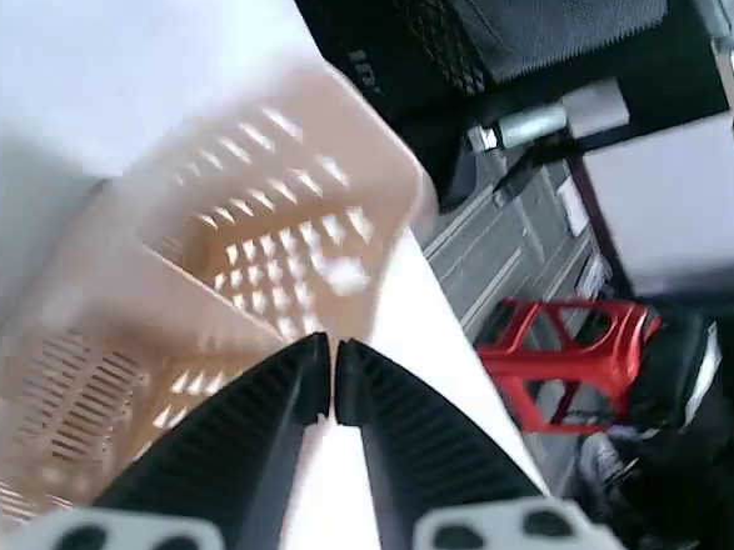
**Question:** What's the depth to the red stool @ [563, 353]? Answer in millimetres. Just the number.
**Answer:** 1614

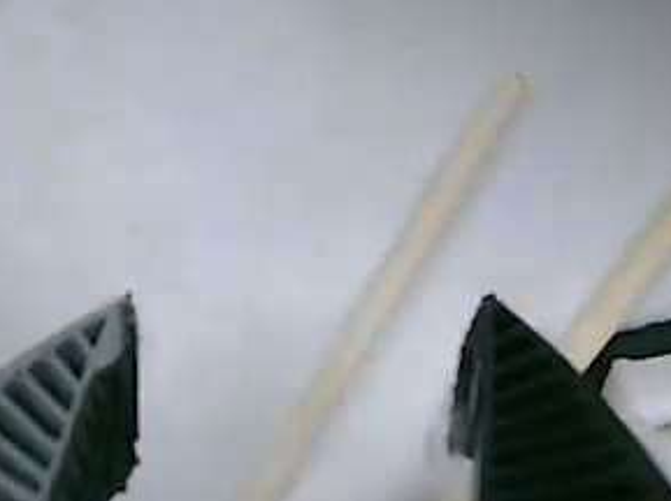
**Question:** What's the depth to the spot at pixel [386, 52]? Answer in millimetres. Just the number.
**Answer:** 175

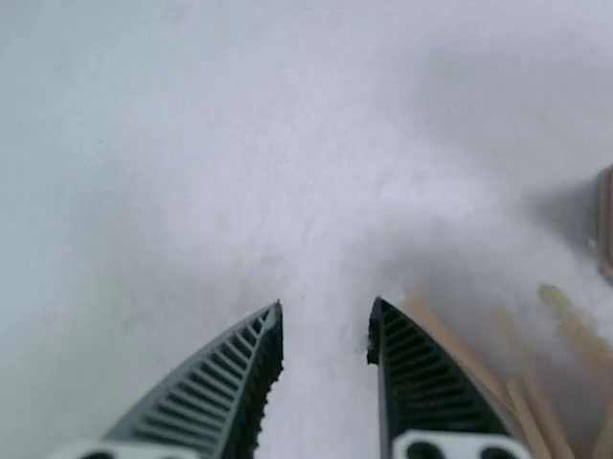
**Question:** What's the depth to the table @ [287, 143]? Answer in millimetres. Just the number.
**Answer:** 239

